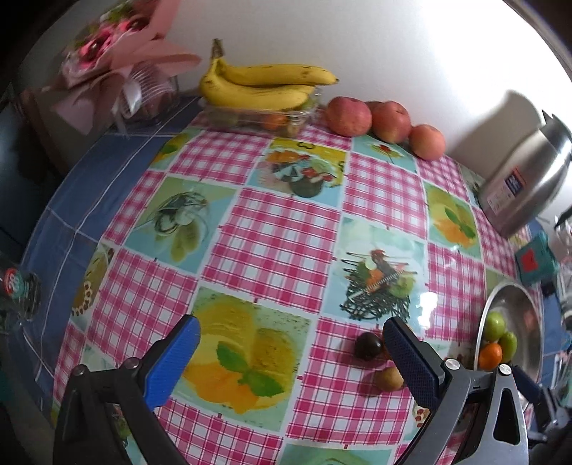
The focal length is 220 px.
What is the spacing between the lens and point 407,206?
265 mm

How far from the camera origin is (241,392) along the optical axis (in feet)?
0.54

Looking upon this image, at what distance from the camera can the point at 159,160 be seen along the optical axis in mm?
277

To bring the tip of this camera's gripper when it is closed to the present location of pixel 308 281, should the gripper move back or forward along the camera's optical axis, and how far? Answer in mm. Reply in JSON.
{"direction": "forward", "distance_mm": 85}

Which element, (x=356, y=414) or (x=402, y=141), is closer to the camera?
(x=356, y=414)

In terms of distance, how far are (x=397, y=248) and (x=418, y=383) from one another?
0.20 metres

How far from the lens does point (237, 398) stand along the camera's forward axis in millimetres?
161

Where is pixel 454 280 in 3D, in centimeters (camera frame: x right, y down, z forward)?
(21.4, 3.7, 22.5)

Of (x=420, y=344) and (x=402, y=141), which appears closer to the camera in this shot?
(x=420, y=344)

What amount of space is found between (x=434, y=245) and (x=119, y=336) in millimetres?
392

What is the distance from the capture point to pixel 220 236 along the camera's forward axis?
22.9 centimetres

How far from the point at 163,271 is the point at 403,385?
27.8cm

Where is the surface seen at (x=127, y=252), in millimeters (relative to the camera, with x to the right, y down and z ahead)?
(-195, 1, 211)

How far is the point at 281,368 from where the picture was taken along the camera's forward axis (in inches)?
6.98

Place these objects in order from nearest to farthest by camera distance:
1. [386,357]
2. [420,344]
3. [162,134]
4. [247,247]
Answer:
[420,344], [386,357], [247,247], [162,134]

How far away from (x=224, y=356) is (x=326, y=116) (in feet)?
1.20

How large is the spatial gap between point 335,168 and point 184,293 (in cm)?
24.4

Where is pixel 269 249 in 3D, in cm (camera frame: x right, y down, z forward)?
(-2.1, -0.2, 22.7)

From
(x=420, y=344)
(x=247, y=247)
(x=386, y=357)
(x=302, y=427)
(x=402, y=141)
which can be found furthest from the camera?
(x=402, y=141)

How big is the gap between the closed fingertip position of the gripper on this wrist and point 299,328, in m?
0.07

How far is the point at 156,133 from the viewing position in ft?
1.03

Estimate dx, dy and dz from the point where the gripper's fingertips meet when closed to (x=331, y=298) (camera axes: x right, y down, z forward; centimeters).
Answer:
(4.1, 1.0, 7.9)

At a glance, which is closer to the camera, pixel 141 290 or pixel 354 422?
pixel 354 422

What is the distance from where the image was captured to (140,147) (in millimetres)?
295

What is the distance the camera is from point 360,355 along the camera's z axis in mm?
174

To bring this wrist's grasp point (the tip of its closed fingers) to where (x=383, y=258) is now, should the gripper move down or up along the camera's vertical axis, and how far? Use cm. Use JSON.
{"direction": "up", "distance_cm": 2.8}
